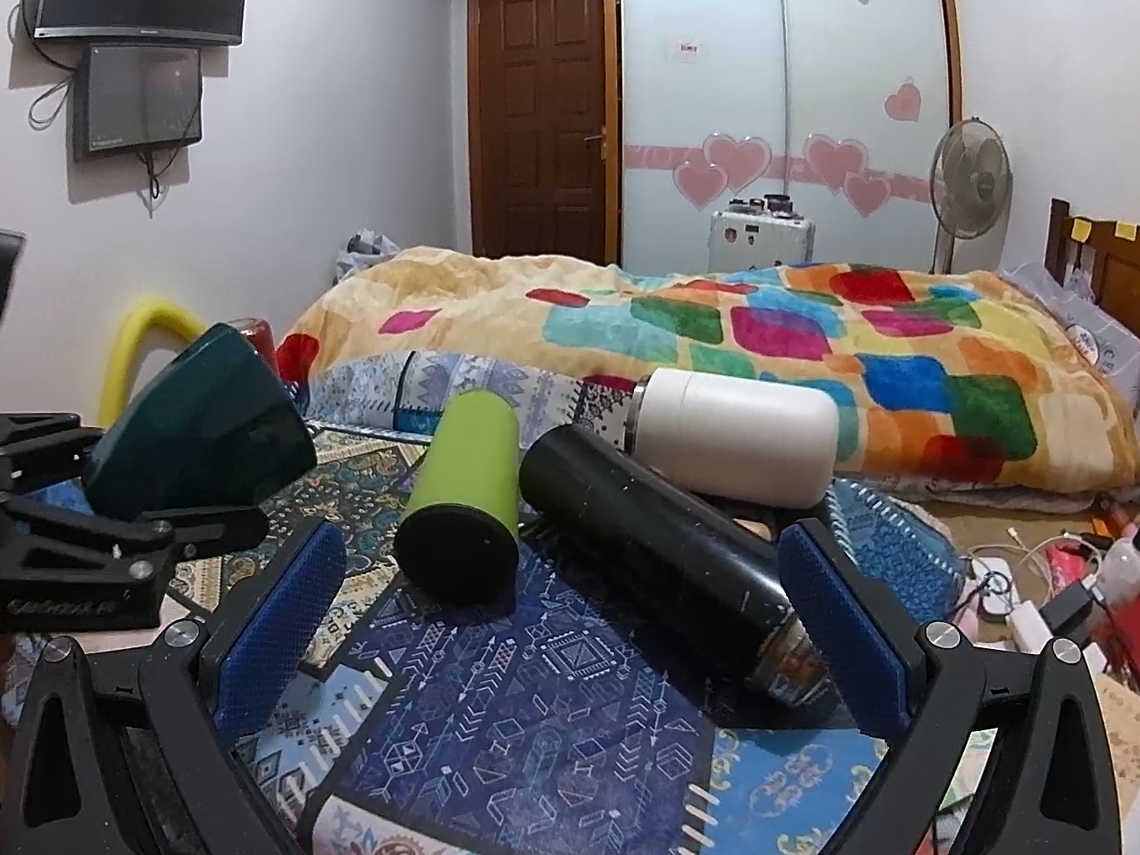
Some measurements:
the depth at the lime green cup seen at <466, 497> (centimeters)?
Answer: Around 25.0 cm.
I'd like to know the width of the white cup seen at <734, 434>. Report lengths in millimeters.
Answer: Around 79 mm.
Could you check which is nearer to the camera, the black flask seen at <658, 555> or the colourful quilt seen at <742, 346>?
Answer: The black flask.
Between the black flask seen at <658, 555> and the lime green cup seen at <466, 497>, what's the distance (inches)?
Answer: Around 3.8 in.
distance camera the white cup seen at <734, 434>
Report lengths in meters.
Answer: Around 0.307 m.
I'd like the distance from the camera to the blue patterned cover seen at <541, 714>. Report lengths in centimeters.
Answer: Around 19.2 cm.
